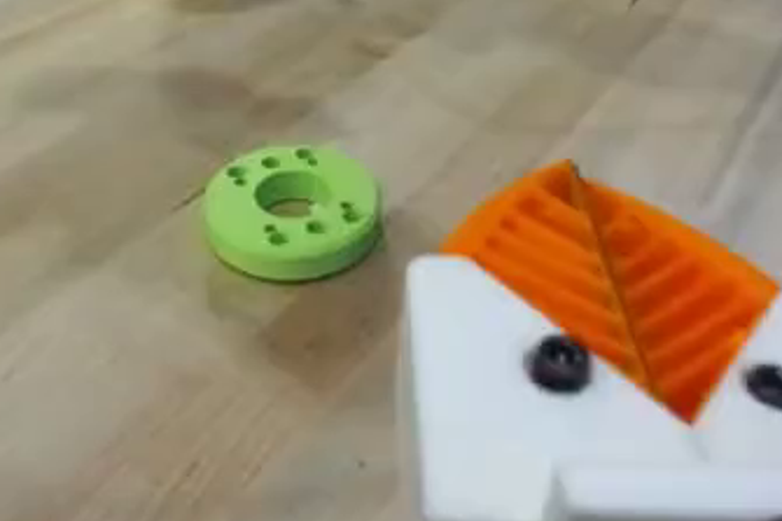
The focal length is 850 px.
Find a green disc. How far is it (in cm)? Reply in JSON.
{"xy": [292, 195], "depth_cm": 44.7}
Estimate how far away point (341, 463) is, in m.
0.33
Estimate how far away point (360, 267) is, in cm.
41.6
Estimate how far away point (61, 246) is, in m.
0.42
